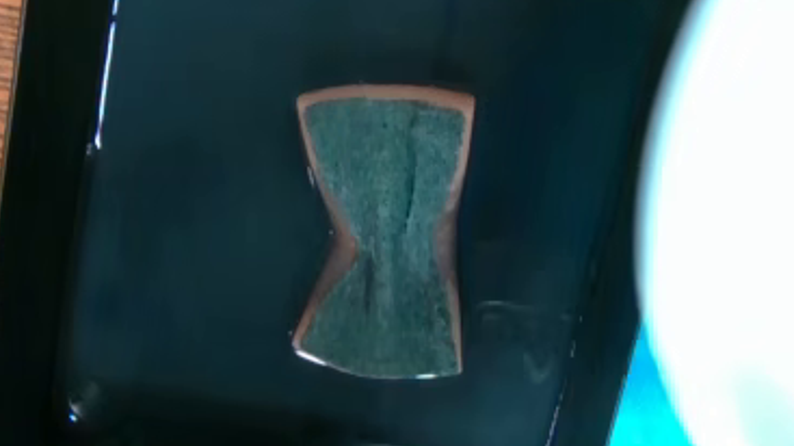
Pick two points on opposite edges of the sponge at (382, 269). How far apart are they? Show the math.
Physical span ~ 9.1 cm
Edge pixels: (381, 377), (386, 85)
Span in the image = sqrt((386 - 381)**2 + (377 - 85)**2) = 292 px
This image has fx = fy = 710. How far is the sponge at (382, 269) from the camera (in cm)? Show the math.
Depth = focal length * physical span / span in the image = 710 * 9.1 / 292 = 22.1 cm
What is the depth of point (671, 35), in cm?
23.2
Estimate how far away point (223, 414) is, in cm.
24.5
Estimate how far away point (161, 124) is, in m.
0.224
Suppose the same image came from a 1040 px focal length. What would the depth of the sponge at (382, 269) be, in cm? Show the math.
Depth = focal length * physical span / span in the image = 1040 * 9.1 / 292 = 32.4 cm
